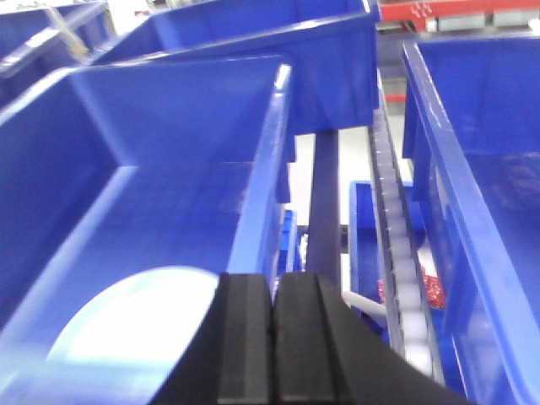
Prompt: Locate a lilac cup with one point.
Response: This photo doesn't show any lilac cup.

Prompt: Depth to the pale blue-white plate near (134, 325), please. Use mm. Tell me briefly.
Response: Maybe 421 millimetres.

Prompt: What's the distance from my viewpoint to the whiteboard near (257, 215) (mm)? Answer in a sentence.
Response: I don't see the whiteboard anywhere in the frame.

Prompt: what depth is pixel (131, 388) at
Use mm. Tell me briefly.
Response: Estimated at 215 millimetres.

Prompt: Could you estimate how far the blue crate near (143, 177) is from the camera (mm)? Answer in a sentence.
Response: That's 678 millimetres.

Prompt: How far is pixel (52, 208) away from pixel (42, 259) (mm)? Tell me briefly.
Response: ~80 millimetres

